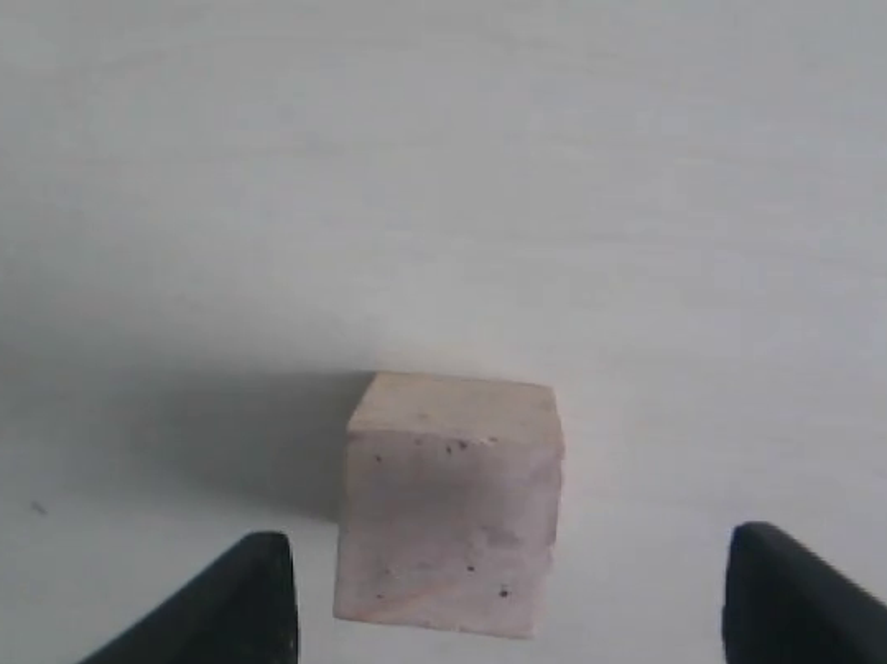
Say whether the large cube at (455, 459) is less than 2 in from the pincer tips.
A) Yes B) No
A
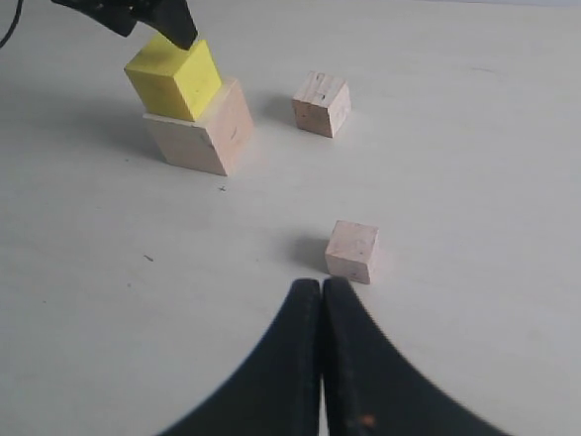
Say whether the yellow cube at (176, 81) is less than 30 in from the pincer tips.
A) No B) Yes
B
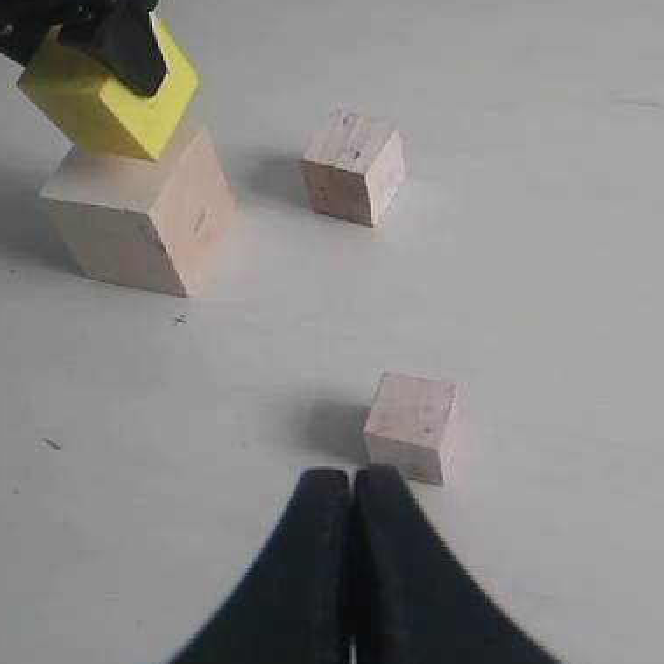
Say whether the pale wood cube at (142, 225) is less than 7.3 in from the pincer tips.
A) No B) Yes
A
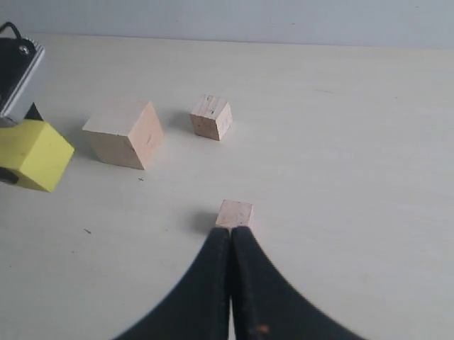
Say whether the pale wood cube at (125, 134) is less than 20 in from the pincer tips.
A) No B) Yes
B
